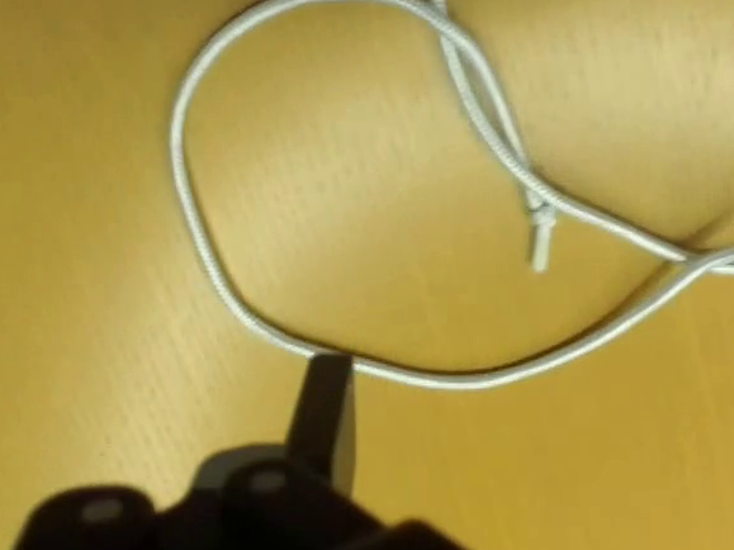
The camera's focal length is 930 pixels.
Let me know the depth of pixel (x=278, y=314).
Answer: 402 millimeters
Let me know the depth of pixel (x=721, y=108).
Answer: 361 millimeters
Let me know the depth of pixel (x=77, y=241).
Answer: 393 millimeters
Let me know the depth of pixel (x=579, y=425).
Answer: 420 millimeters
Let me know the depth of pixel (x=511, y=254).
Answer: 388 millimeters
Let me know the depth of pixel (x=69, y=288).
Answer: 402 millimeters
